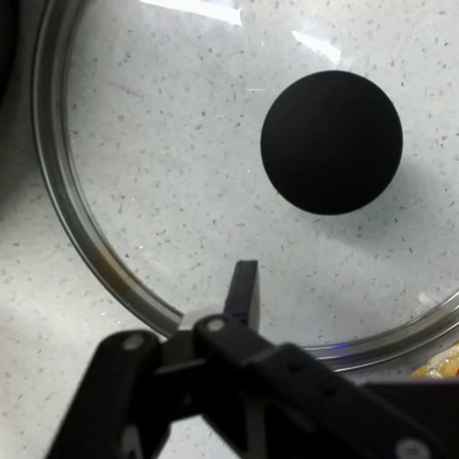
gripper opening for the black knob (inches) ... 2
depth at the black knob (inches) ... 7
